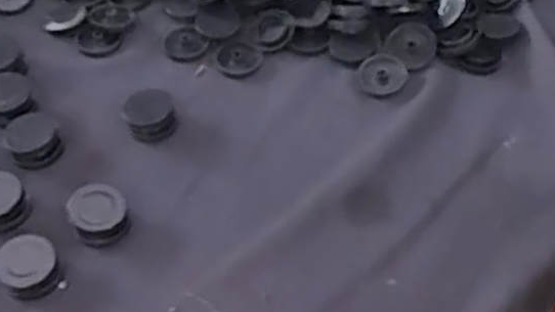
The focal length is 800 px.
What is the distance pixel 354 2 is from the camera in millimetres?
600

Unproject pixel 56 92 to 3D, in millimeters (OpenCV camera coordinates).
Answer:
(-151, -43, 564)

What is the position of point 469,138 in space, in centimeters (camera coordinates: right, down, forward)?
(12.9, -1.2, 53.2)

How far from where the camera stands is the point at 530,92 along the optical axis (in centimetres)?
55.7

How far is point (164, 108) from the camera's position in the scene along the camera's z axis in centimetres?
53.9

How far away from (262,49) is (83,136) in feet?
0.473

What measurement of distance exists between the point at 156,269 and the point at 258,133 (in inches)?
4.95

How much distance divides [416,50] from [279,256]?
0.637ft

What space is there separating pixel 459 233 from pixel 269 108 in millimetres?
163

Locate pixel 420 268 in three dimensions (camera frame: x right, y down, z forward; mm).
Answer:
(84, 66, 461)

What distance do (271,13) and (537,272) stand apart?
27.6 centimetres

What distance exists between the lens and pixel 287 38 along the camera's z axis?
1.942ft

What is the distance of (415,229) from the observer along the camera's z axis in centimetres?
48.0

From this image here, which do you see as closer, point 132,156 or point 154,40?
point 132,156

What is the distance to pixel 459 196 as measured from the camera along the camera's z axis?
49.8 cm

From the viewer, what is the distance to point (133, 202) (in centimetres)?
50.2

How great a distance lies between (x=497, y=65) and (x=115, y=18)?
11.21 inches

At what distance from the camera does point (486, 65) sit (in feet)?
1.871

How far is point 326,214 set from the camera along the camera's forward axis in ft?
1.605
